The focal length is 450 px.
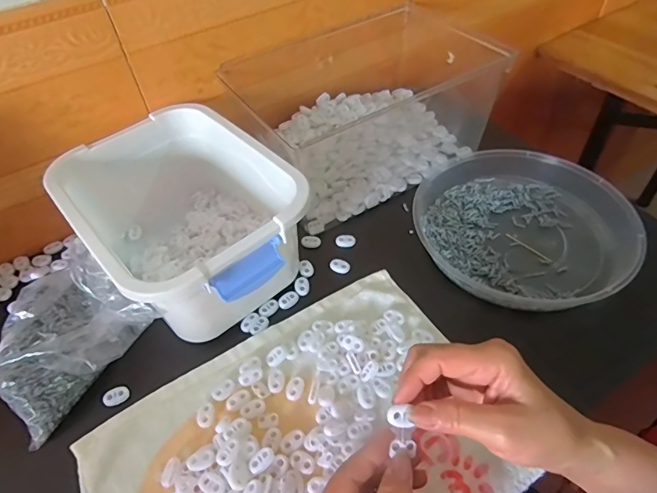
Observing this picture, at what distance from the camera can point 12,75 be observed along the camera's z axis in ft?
1.447

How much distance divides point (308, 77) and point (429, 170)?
0.213 meters

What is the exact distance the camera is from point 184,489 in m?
0.355

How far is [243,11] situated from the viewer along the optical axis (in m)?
0.522

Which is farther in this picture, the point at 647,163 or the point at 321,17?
the point at 647,163

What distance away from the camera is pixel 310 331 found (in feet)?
1.461

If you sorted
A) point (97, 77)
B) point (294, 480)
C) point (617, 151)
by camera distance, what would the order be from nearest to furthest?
point (294, 480), point (97, 77), point (617, 151)

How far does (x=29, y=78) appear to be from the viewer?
450mm

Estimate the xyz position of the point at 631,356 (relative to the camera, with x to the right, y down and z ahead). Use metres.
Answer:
(0.521, 0.189, 0.774)

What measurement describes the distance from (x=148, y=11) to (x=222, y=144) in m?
0.152

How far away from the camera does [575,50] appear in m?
0.832

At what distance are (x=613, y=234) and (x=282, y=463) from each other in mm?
441

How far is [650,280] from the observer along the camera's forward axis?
4.319 ft

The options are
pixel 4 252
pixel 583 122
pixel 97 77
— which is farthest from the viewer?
pixel 583 122

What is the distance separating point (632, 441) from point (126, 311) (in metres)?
0.406

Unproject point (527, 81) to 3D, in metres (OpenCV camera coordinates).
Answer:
(0.557, -0.461, 1.260)

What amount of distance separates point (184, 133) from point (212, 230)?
125 mm

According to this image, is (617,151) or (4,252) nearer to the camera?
(4,252)

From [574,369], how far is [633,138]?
944 mm

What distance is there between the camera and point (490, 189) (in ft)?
1.875

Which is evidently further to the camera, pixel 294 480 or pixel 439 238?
pixel 439 238

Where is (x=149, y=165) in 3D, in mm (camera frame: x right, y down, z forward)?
(-220, -100, 553)

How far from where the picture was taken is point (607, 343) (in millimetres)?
782
